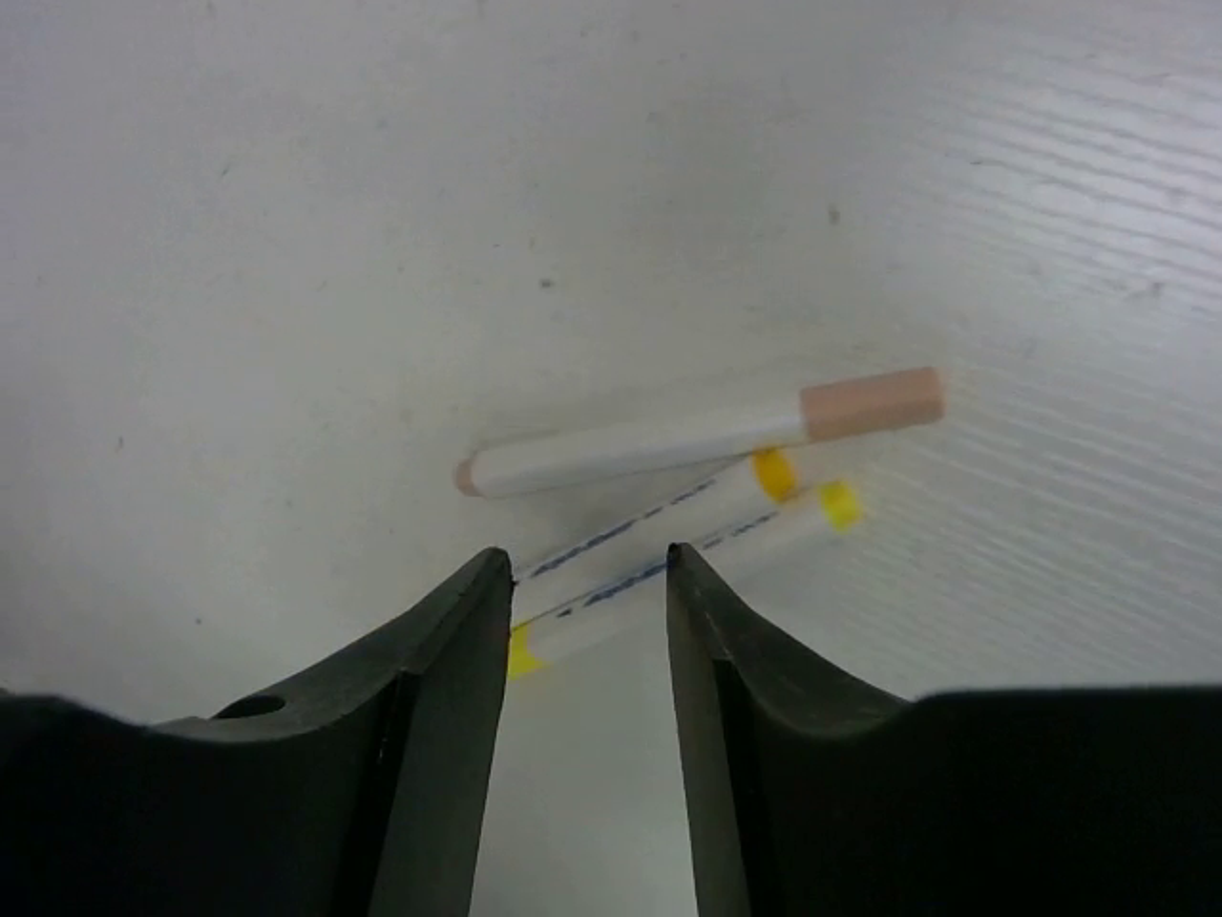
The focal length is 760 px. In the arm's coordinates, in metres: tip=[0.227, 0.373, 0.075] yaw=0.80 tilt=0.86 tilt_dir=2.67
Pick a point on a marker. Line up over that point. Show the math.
Marker: pixel (898, 400)
Where the gripper would land: (656, 527)
Gap right in the picture ≈ 0.058 m
Gap up in the picture ≈ 0.031 m
Picture right, in the arm's axes = (cos(yaw), sin(yaw)) = (cos(0.80), sin(0.80)) = (0.697, 0.717)
Picture up, in the arm's axes = (-sin(yaw), cos(yaw)) = (-0.717, 0.697)
Move = gap right × picture right + gap up × picture up = 0.058 × (0.697, 0.717) + 0.031 × (-0.717, 0.697) = (0.018, 0.063) m
Goal = tip + move = (0.227, 0.373) + (0.018, 0.063) = (0.245, 0.436) m
Length of the move = √(0.018² + 0.063²) = 0.066 m
Lined up before moving (within 0.02 m)? 0.066 ≥ 0.02, so no
